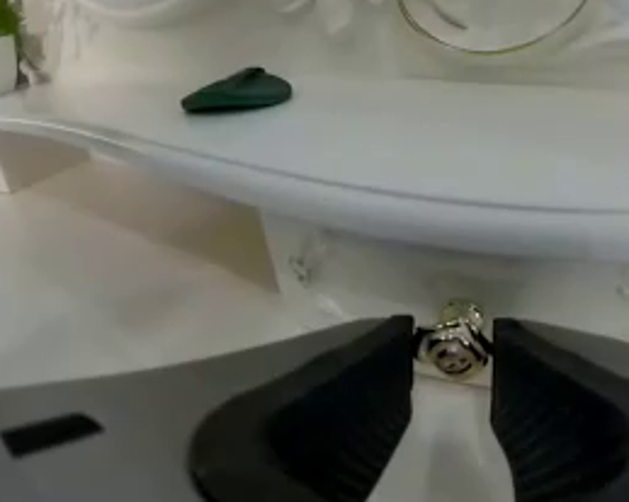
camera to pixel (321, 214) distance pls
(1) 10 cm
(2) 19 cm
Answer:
(1)
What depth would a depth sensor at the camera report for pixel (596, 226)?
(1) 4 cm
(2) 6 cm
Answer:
(2)
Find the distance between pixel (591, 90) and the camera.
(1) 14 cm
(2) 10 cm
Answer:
(1)
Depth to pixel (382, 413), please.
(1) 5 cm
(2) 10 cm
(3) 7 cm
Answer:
(2)
